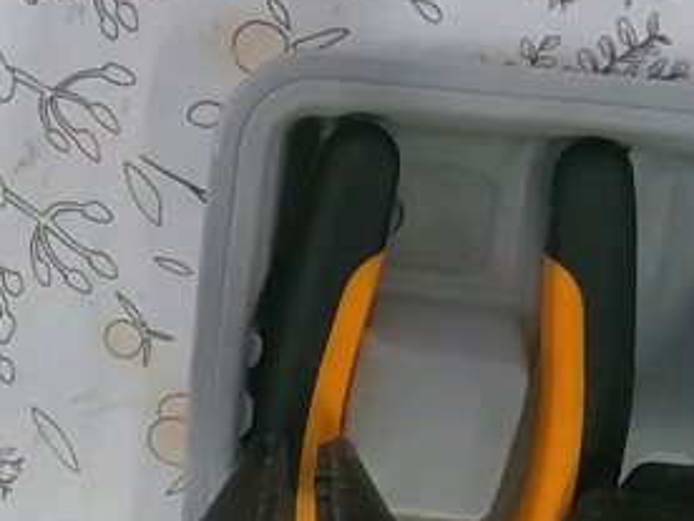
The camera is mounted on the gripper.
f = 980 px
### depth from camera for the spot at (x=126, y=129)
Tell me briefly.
The spot at (x=126, y=129) sits about 16.5cm away.

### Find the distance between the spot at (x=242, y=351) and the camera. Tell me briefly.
I'd say 14.6cm.

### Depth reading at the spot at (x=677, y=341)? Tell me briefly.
16.4cm from the camera.

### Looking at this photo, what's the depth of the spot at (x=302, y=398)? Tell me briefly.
About 14.3cm from the camera.

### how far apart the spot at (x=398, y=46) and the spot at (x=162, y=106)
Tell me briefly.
I'd say 4.0cm.

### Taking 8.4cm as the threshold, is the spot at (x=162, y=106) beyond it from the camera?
Yes.

